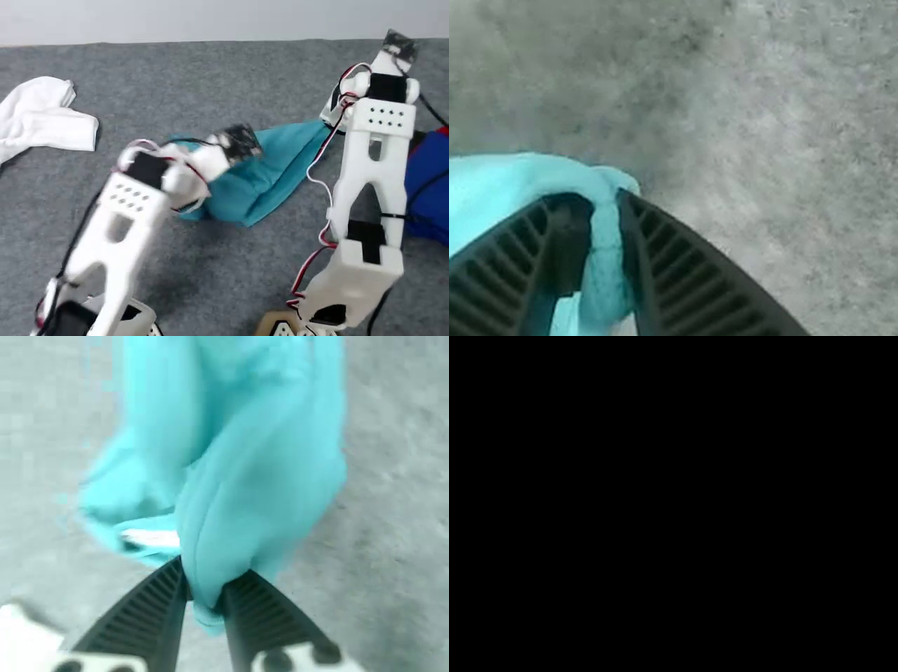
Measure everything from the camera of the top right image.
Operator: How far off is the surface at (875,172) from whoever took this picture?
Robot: The camera is 23.9 centimeters from the surface at (875,172).
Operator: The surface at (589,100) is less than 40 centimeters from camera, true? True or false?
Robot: True.
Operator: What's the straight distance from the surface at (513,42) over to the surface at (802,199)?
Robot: Approximately 11.5 centimeters.
